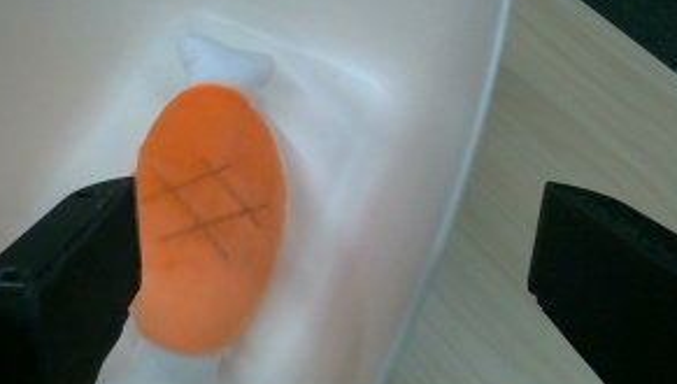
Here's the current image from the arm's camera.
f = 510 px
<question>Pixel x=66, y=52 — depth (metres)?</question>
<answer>0.251 metres.</answer>
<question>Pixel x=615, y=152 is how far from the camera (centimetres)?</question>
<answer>33.4 centimetres.</answer>
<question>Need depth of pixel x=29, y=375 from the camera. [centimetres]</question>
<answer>6.2 centimetres.</answer>
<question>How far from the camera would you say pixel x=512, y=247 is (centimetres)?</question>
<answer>29.7 centimetres.</answer>
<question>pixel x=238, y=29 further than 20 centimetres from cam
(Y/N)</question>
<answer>Y.</answer>
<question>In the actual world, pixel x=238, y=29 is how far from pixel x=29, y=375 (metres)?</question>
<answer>0.281 metres.</answer>
